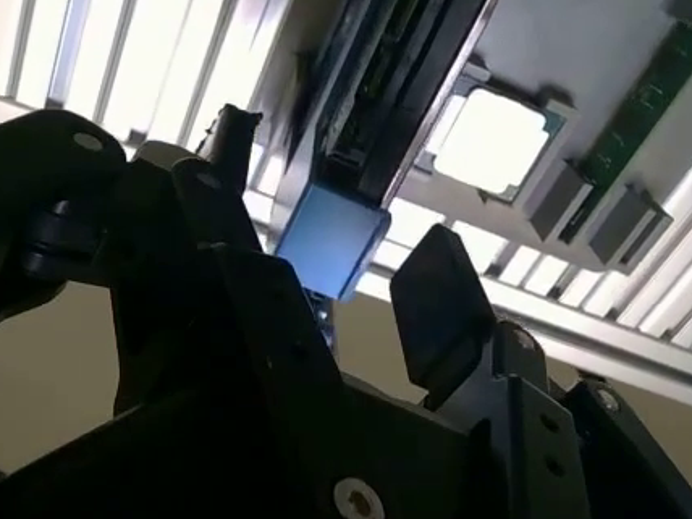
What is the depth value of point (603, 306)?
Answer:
As far as I can tell, point (603, 306) is 37.0 centimeters from the camera.
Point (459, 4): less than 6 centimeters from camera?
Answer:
No
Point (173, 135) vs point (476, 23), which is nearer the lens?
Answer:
Between point (173, 135) and point (476, 23), the one closer to the camera is point (476, 23).
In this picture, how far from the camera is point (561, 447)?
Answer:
The camera depth at point (561, 447) is 9.3 centimeters.
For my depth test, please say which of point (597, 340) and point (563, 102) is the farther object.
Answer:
Between point (597, 340) and point (563, 102), the greater distance from the camera belongs to point (597, 340).
